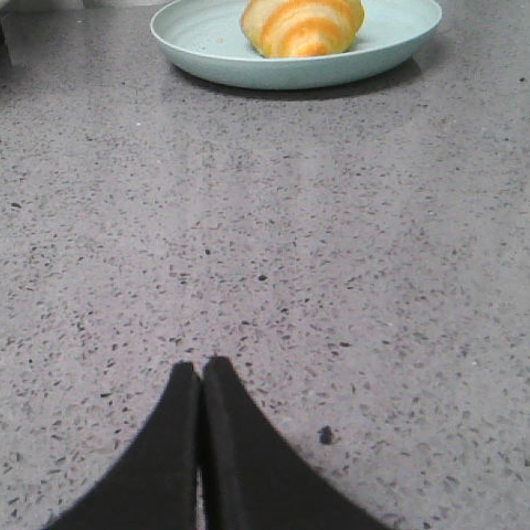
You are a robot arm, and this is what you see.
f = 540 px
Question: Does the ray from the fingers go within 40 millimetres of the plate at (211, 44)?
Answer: no

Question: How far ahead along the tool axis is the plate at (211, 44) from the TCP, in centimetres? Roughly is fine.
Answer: Close to 36 centimetres.

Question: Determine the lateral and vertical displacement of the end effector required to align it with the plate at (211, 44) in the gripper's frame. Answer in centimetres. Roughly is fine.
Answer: Go 1 centimetre right and 7 centimetres up.

